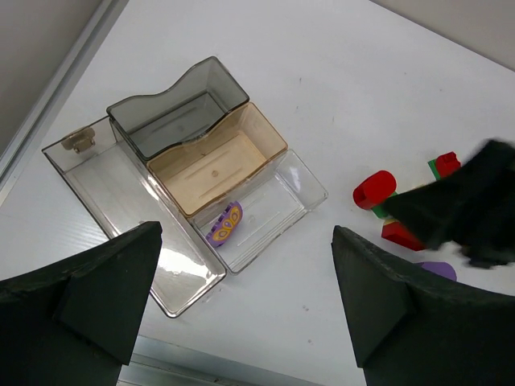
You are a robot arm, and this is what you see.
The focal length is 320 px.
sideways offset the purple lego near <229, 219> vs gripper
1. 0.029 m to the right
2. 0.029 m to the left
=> 2. 0.029 m to the left
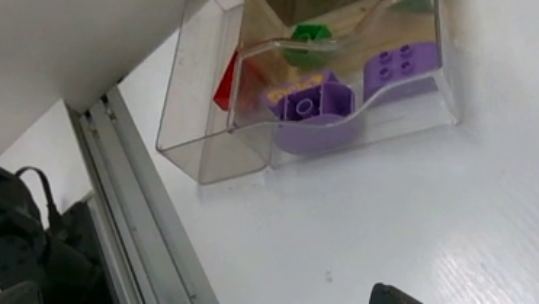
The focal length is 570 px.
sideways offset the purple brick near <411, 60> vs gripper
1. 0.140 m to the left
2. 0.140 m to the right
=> 2. 0.140 m to the right
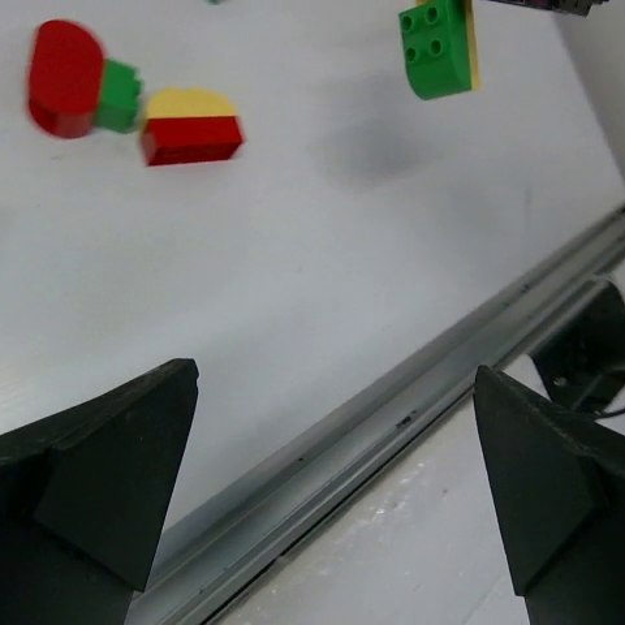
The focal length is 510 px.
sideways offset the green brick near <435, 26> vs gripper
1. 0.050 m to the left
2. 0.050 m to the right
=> 2. 0.050 m to the right
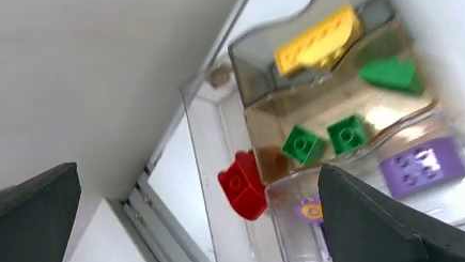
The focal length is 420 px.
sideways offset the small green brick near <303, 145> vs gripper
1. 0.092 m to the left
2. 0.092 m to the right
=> 2. 0.092 m to the right
